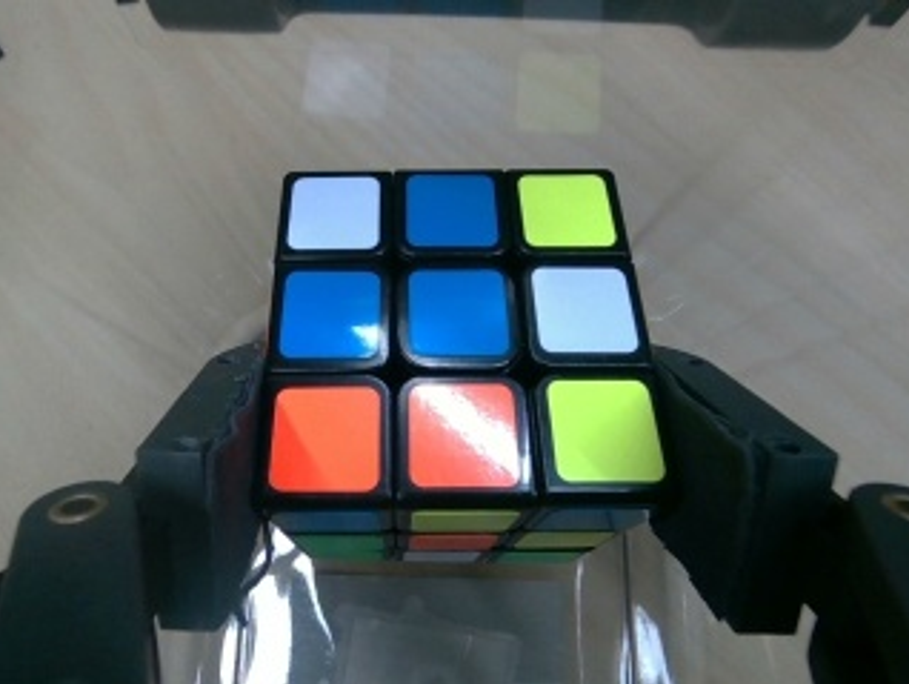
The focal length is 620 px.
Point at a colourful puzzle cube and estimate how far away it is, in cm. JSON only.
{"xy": [464, 336], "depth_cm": 9.0}
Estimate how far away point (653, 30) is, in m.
0.203
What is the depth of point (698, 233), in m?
0.186
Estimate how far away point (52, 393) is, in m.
0.176
